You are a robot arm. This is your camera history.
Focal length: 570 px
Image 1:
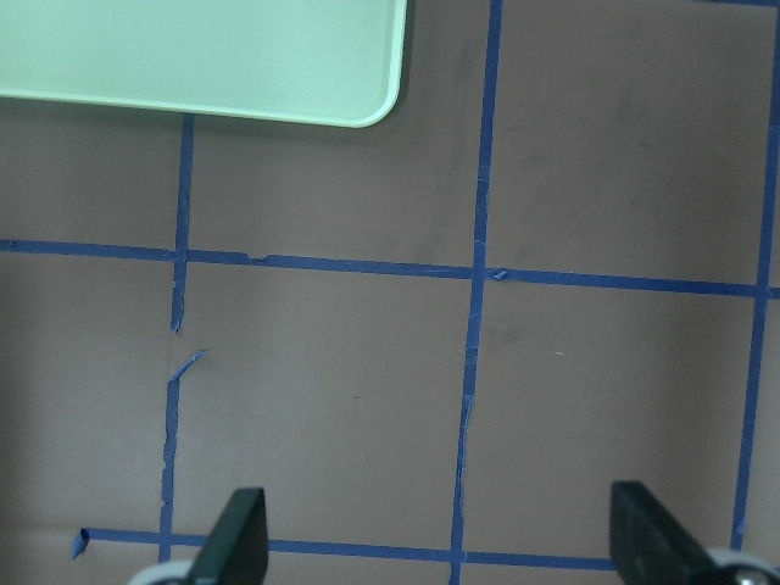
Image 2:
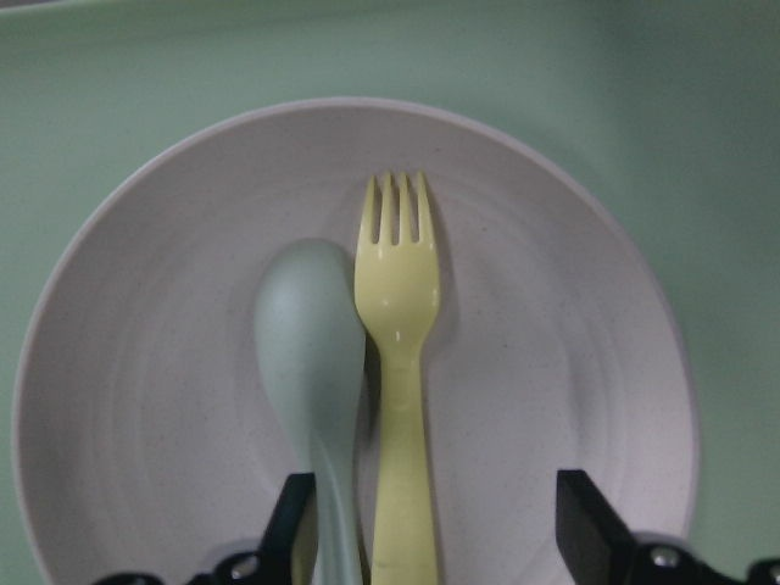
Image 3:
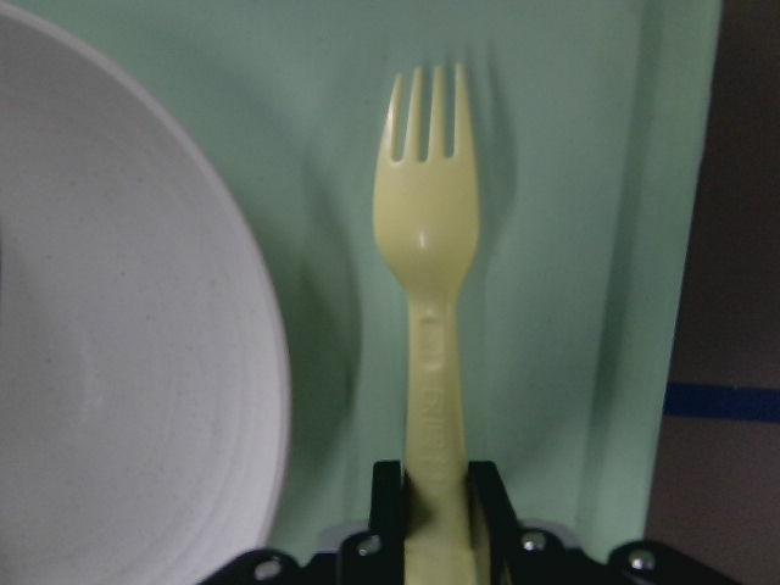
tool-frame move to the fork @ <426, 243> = 3 mm left; 72 mm up; 6 mm back
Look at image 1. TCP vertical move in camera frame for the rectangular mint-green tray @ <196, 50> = up
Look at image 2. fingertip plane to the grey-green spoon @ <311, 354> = 13 mm
